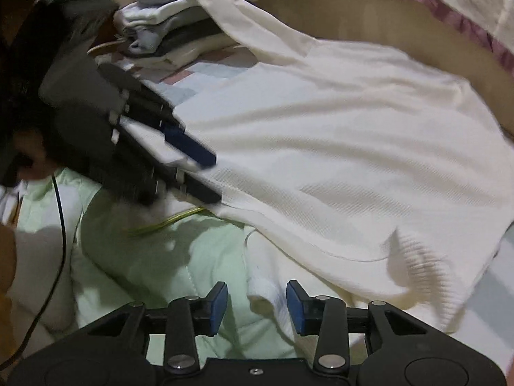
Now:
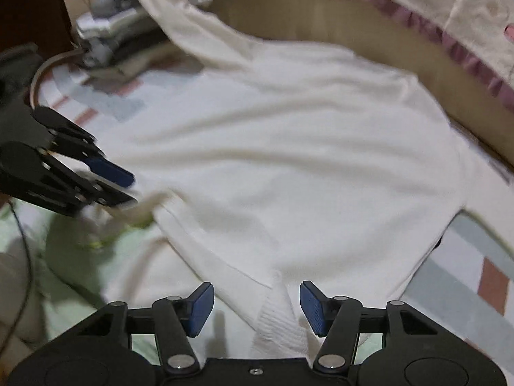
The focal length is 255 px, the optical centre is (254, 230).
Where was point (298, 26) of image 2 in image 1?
[351, 25]
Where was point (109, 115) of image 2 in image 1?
hidden
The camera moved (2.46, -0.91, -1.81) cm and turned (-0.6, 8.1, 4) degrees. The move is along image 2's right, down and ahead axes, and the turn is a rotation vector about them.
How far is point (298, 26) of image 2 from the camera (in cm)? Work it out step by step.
Match in image 1: (351, 25)
Lens distortion: too large to triangulate
Depth ~ 42.8 cm
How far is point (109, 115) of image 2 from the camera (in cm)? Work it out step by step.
Match in image 1: hidden, so can't triangulate
Depth ~ 38.0 cm
